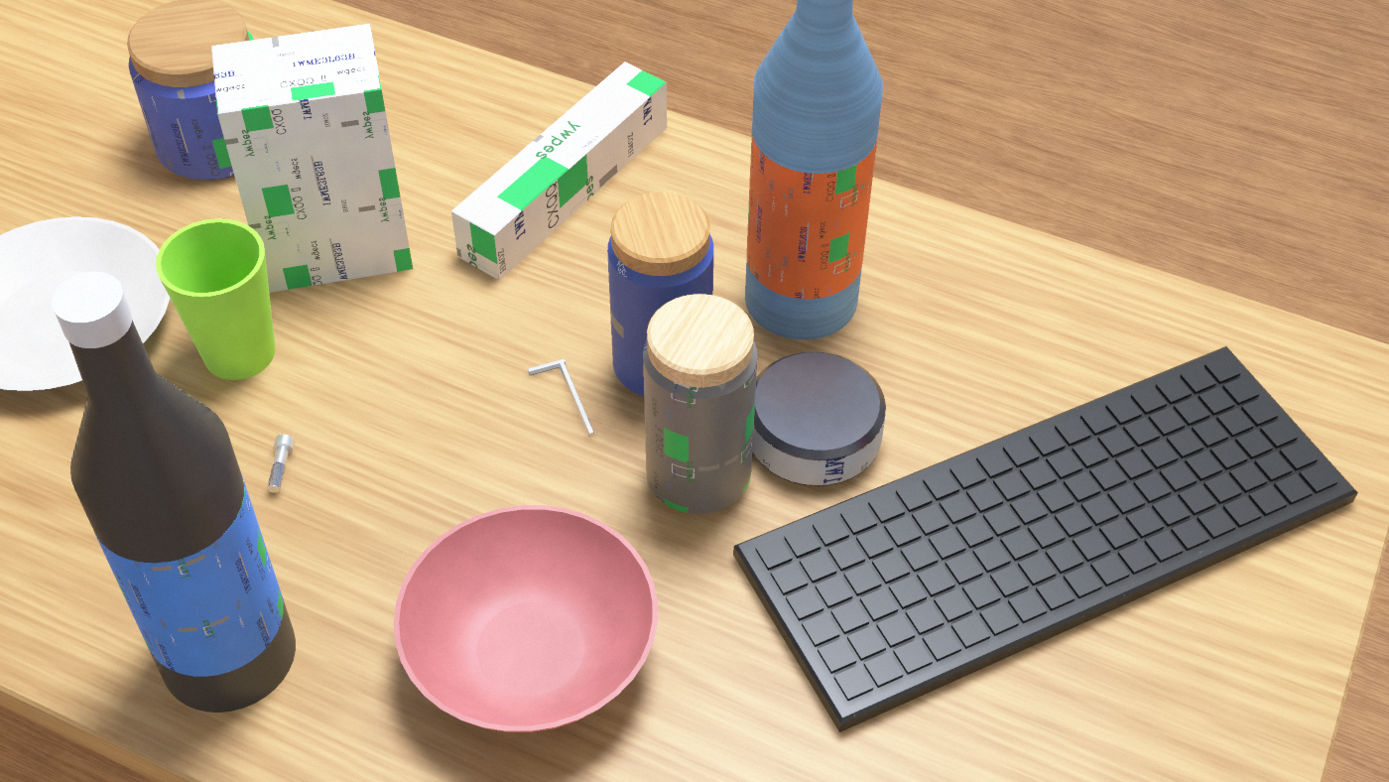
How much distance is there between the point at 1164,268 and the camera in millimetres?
2134

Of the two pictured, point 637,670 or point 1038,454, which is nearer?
point 637,670

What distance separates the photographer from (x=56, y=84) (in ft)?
4.224

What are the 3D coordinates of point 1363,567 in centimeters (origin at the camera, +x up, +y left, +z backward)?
(-10.5, -39.8, -102.3)

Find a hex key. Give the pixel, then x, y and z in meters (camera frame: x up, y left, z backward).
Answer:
(570, 389), at (0.001, 0.079, -1.099)

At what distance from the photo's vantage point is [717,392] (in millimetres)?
952

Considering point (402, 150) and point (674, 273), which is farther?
point (402, 150)

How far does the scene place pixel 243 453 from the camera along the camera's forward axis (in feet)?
3.514

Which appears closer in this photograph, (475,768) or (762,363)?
(475,768)

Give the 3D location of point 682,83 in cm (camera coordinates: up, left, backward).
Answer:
(41.9, 1.7, -234.6)

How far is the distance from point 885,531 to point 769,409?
10.3 cm

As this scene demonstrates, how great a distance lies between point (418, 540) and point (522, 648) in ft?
0.335

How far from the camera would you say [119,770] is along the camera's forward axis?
66.77 inches

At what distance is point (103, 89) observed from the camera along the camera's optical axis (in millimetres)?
1284

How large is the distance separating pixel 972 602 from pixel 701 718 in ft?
0.556

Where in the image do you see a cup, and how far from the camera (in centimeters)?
[230, 313], 105.1 centimeters

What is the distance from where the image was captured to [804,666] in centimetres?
96.8

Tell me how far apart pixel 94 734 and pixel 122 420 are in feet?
0.817

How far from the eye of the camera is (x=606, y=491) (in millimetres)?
1054
